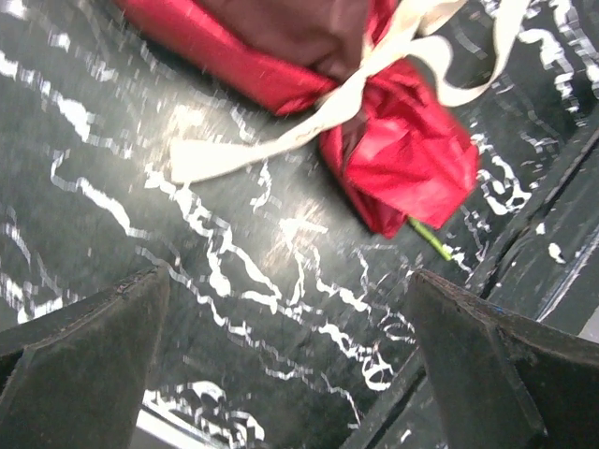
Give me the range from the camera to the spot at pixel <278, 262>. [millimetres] The camera is 337 millimetres from the spot at pixel <278, 262>.
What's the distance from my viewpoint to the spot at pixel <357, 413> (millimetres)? The spot at pixel <357, 413> sits about 367 millimetres away.
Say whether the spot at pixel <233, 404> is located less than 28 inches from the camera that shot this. Yes.
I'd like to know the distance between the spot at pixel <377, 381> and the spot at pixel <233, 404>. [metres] They're about 0.132 metres apart.
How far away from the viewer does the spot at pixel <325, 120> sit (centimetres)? 28.4 centimetres from the camera.
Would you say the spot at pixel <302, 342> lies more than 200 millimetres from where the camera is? Yes.
